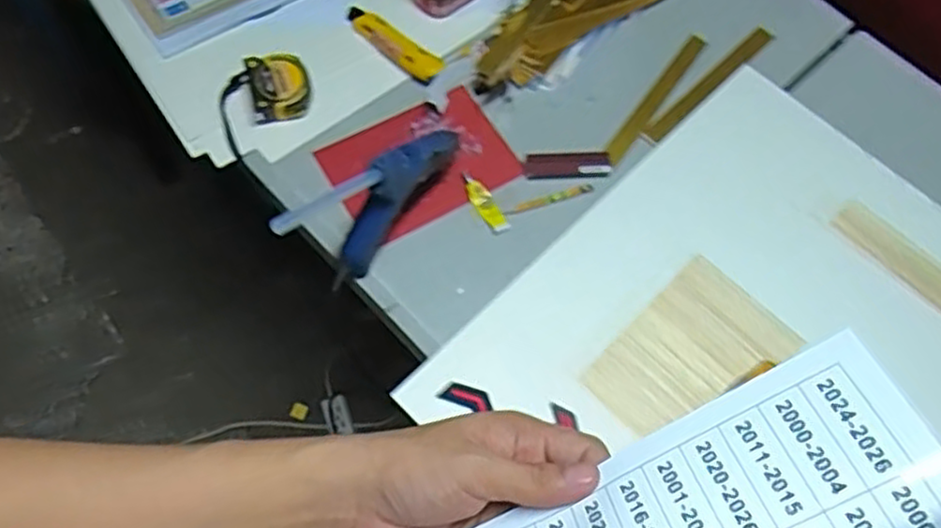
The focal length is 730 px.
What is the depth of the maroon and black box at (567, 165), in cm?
80.6
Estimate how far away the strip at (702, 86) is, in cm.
87.1
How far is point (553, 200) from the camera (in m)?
0.792
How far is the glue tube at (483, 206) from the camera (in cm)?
78.3
